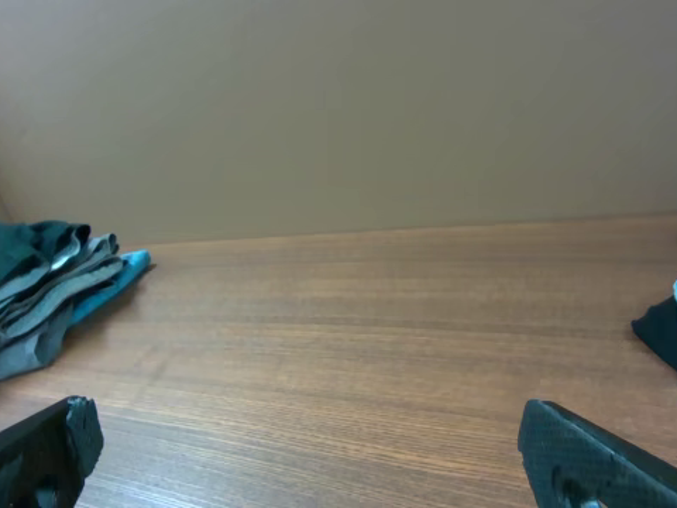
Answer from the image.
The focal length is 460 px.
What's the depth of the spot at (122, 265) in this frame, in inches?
~25.8 in
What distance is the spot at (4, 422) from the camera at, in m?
~0.429 m
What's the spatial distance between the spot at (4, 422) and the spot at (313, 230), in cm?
~44.4 cm
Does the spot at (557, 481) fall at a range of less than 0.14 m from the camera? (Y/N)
Y
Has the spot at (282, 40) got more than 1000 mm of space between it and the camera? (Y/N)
N
